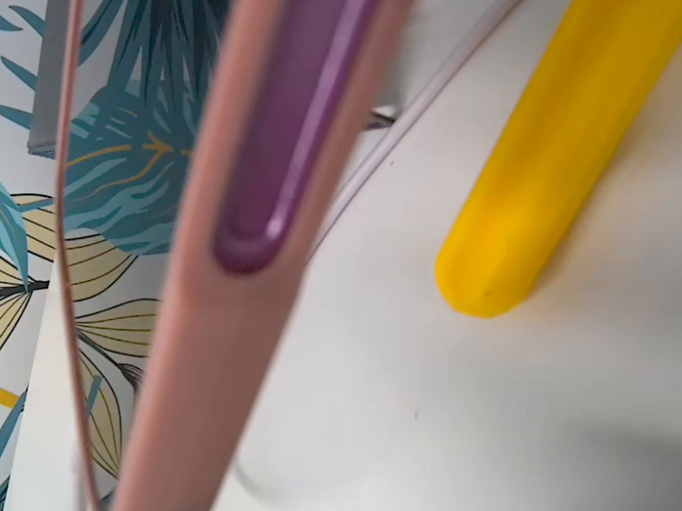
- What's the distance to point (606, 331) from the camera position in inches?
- Point (606, 331) sits about 4.9 in away.
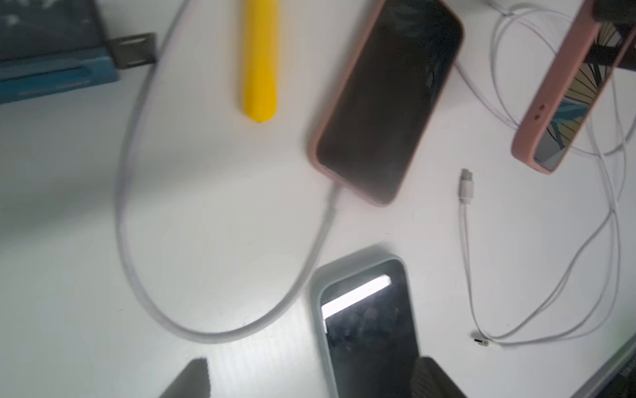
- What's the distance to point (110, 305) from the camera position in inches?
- Point (110, 305) sits about 6.6 in away.
